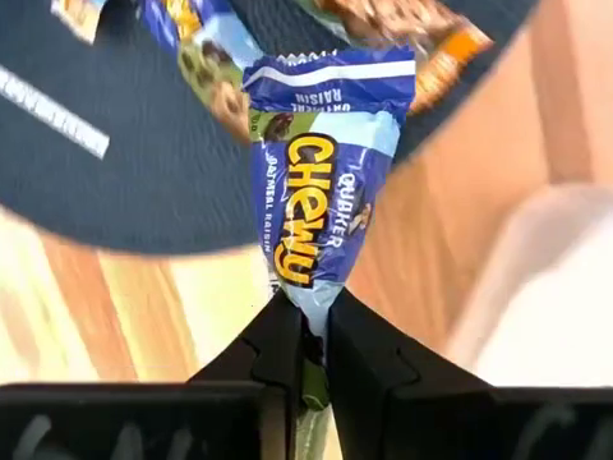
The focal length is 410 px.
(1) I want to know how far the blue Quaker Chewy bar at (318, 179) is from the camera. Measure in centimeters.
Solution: roughly 8.9 cm
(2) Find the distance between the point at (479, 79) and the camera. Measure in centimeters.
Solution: roughly 16.5 cm
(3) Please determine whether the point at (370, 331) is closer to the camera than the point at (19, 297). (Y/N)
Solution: Y
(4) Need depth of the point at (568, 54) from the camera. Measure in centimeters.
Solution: roughly 16.1 cm
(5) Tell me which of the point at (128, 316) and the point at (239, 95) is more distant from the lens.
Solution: the point at (128, 316)
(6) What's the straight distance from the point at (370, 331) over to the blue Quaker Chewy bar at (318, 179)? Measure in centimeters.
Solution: roughly 3.3 cm
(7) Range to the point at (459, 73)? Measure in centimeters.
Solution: roughly 16.0 cm
